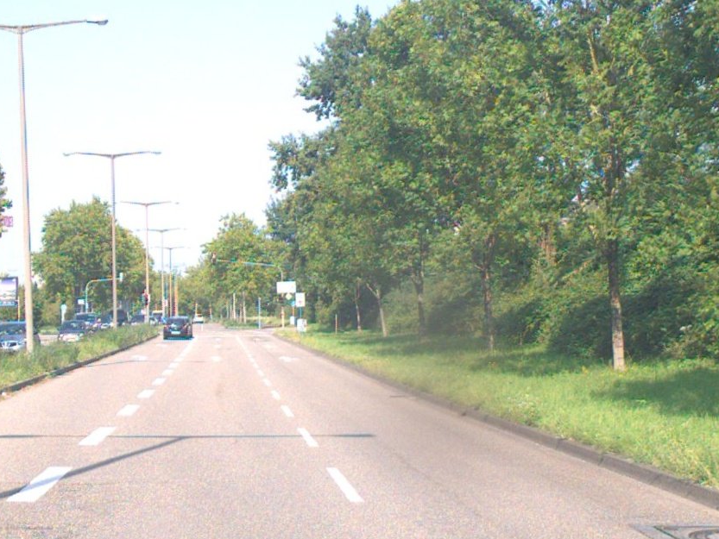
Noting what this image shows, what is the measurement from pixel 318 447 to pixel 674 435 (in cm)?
500

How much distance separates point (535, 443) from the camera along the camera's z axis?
18.6 m

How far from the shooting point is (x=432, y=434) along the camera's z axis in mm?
20287

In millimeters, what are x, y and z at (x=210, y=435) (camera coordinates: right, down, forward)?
(-2123, 2239, 19660)

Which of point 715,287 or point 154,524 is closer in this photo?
point 154,524

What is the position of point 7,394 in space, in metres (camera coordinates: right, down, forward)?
(-7.54, 2.55, 29.41)

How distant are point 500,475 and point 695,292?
22.1 m

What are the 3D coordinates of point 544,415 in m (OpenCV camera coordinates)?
(2.62, 1.98, 19.93)

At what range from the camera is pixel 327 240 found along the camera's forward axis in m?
61.9

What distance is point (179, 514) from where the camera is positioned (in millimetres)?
11158

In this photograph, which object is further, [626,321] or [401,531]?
[626,321]

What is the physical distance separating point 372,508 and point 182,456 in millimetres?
5024

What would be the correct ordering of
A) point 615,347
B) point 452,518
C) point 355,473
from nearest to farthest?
point 452,518, point 355,473, point 615,347

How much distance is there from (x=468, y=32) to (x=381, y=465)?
16814mm

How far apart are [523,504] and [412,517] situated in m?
1.49

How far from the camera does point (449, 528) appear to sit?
34.8ft

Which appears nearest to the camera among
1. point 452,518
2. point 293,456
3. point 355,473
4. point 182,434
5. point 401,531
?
point 401,531

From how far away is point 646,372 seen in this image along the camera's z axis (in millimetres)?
29410

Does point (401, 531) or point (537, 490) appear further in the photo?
point (537, 490)

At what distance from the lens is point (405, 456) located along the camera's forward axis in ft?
54.9

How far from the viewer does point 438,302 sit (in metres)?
72.3

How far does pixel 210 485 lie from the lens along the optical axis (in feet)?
44.1

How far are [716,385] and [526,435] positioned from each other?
15.5 feet
